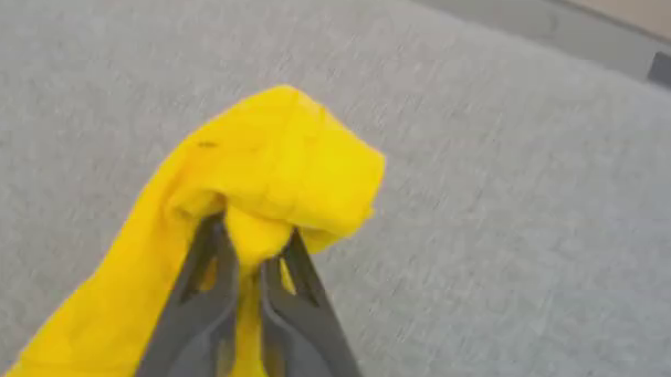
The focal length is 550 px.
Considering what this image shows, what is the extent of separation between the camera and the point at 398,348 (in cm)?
18.5

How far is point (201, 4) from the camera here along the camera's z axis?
0.831 ft

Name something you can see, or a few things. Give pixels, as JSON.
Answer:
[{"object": "garment", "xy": [283, 163]}]

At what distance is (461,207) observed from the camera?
21.2 cm

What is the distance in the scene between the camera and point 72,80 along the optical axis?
0.22m

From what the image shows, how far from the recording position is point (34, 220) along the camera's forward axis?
7.51 inches

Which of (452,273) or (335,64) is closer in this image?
(452,273)

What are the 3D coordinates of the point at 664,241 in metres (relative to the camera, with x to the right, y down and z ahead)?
(0.114, 0.018, 0.216)

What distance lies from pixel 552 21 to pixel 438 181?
0.61m

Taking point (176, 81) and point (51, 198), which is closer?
point (51, 198)

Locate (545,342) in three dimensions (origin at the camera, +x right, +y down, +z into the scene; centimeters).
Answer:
(6.6, 4.9, 19.2)

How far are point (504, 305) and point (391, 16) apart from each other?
0.455 ft

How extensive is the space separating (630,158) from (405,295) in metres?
0.11

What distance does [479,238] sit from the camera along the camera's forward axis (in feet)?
0.68

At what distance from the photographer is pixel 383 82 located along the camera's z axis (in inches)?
9.39

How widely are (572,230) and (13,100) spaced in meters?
0.23

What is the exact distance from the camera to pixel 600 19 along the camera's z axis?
74.7 centimetres
